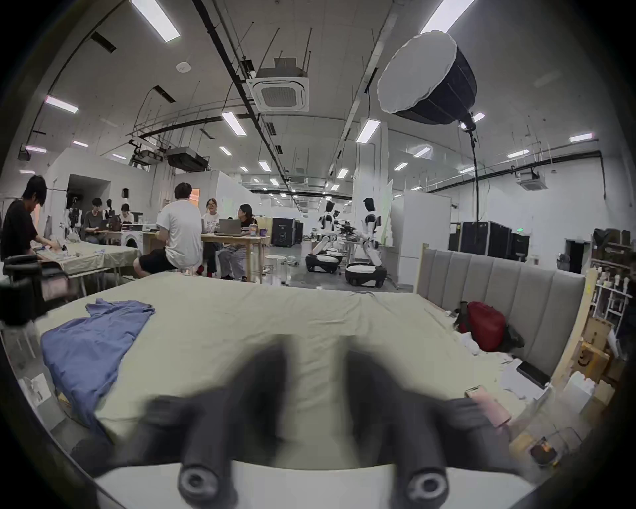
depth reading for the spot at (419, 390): 37 cm
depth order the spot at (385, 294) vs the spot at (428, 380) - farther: the spot at (385, 294)
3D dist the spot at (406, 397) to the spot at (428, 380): 11 cm
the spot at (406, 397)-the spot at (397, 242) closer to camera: the spot at (406, 397)
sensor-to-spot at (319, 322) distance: 78 cm
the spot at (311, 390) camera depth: 39 cm
